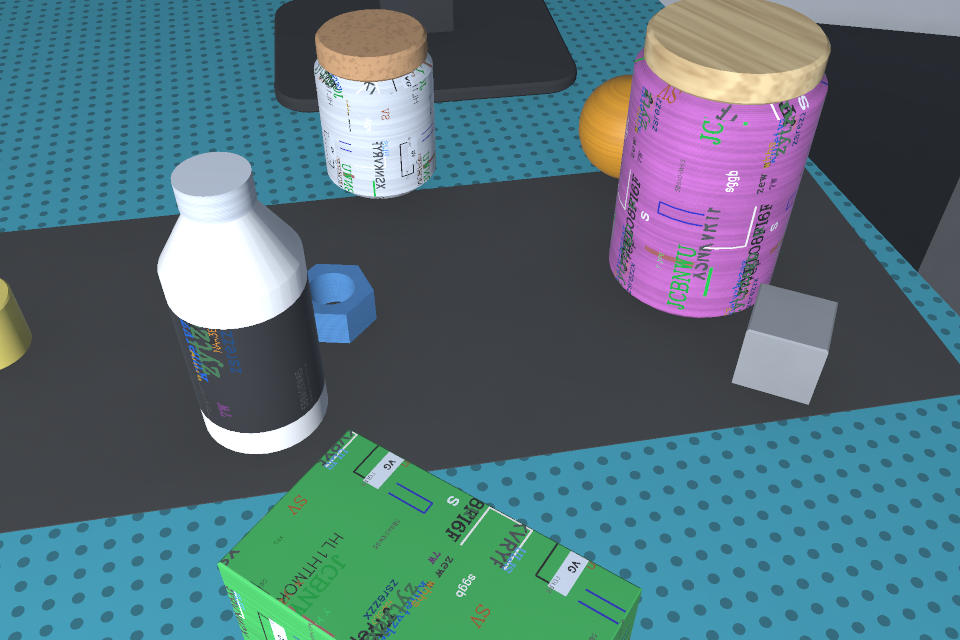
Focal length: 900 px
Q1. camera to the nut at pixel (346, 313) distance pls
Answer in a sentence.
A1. The depth is 17.8 in.

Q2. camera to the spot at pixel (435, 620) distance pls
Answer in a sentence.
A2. The depth is 10.9 in.

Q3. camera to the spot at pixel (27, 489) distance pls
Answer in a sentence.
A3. The depth is 15.7 in.

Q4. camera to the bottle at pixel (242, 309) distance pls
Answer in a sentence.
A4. The depth is 13.9 in.

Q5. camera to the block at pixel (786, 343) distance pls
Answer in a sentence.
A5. The depth is 16.4 in.

